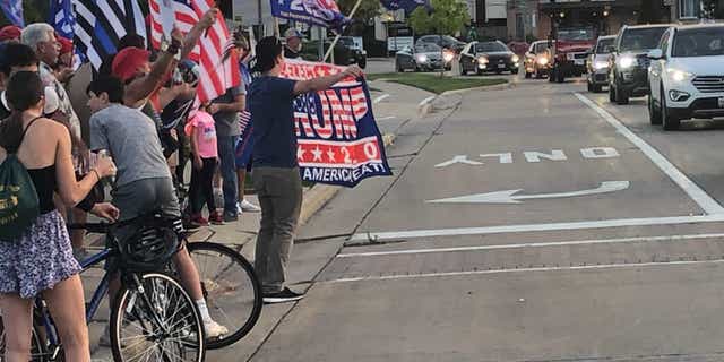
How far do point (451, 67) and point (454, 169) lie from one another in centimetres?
4575

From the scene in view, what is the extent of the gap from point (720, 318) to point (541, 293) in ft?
4.73

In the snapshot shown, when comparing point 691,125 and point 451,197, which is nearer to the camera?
point 451,197

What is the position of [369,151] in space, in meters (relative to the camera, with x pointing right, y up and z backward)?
(0.07, 0.27, -10.64)

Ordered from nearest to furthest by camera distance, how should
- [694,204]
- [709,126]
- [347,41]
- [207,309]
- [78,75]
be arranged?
[207,309], [78,75], [694,204], [709,126], [347,41]

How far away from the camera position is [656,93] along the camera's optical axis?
858 inches

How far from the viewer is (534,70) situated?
48.9 m

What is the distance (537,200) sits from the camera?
13.4 meters

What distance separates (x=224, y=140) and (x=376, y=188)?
11.6ft

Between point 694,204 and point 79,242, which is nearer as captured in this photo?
point 79,242

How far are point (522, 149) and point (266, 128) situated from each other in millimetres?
10828

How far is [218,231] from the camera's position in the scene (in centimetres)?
1154

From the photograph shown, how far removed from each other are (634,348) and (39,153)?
361cm

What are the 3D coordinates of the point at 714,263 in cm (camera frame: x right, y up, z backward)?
(280, -65, -935)

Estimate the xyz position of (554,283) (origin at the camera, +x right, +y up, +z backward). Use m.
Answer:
(1.47, -0.78, -8.94)

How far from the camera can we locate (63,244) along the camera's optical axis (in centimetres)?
562

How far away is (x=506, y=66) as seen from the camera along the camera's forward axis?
52.6 m

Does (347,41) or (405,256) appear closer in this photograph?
(405,256)

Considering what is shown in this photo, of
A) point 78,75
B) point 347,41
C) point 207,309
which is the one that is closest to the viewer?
point 207,309

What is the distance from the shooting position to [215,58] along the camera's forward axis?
11.2 metres

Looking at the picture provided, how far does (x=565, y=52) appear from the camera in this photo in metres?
43.7

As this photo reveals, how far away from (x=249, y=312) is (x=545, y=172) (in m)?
8.80

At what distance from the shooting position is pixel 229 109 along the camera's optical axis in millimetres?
12195
